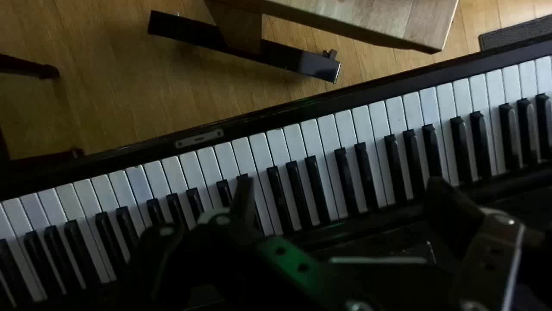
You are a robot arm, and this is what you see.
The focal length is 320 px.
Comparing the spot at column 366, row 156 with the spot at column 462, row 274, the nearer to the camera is the spot at column 462, row 274.
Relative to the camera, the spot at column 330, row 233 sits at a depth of 0.437 m.
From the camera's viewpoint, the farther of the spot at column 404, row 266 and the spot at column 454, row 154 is the spot at column 454, row 154.
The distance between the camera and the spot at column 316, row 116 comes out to 0.425 m.
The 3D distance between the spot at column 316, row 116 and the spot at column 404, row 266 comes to 0.343 m.
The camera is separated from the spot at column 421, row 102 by 0.423 m.
